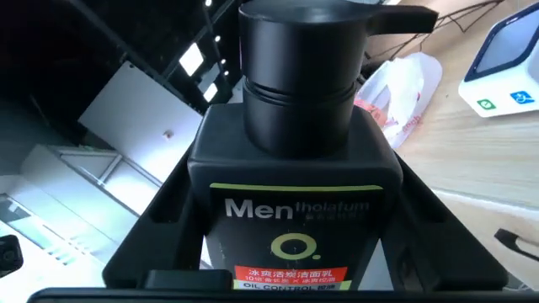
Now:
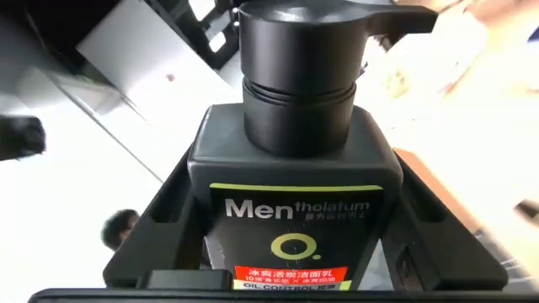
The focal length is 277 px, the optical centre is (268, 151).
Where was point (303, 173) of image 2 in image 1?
moved
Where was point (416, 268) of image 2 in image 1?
on the gripper
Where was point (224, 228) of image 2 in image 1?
on the gripper
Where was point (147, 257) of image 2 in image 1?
on the gripper
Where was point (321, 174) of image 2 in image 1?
moved
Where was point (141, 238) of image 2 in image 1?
on the gripper
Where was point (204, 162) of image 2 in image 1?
on the gripper
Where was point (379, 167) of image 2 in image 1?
on the gripper
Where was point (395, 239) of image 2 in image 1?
on the gripper
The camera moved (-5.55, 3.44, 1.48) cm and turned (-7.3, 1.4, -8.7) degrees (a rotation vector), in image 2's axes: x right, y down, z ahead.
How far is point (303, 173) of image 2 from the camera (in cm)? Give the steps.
In image 1: it moved, so can't triangulate
Depth by eye ≈ 8.1 cm
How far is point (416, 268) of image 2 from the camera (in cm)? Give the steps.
In image 1: it moves with the camera, so can't triangulate
Depth by eye ≈ 7.6 cm
